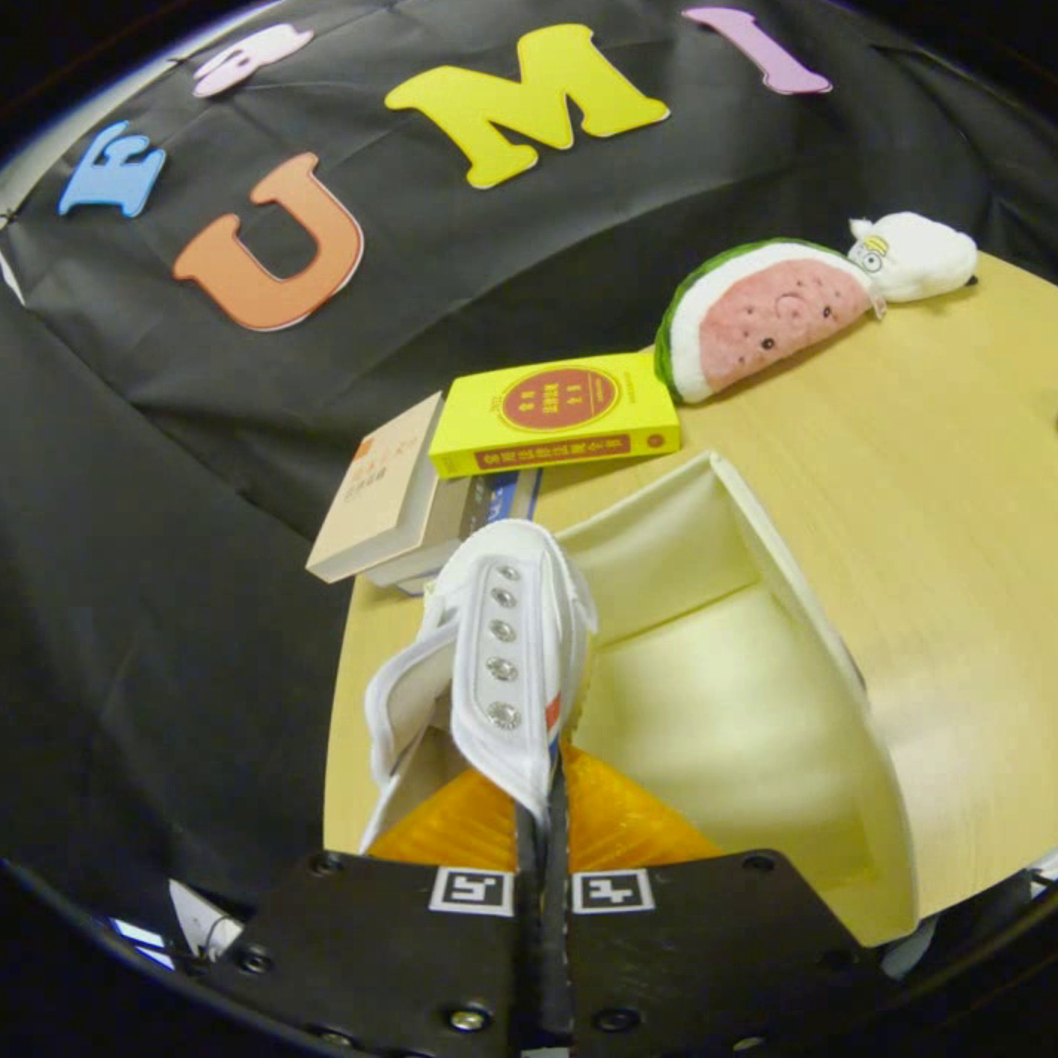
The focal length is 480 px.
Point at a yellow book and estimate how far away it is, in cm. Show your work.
Location: (546, 414)
Endpoints: (438, 426), (671, 400)
Size in pixels = sqrt((671 - 438)^2 + (426 - 400)^2) = 234 px
Physical size ≈ 26.0 cm
Depth = focal length * physical size / size in pixels = 480 * 26.0 / 234 = 53.3 cm
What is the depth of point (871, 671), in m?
0.254
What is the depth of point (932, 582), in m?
0.262
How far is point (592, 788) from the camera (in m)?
0.111
